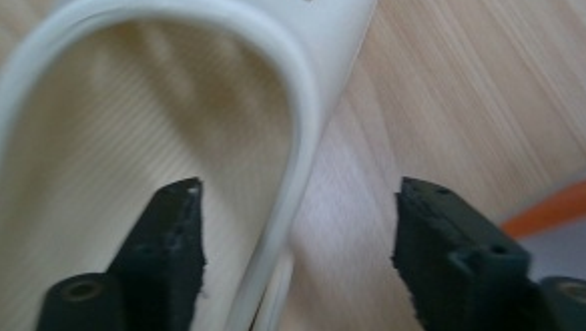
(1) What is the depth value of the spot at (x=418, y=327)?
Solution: around 167 millimetres
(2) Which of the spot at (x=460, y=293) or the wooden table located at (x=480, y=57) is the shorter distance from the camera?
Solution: the spot at (x=460, y=293)
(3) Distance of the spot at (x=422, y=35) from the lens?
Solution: around 194 millimetres
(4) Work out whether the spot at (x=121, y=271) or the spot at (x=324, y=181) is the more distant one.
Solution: the spot at (x=324, y=181)
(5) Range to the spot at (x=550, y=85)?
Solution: around 196 millimetres
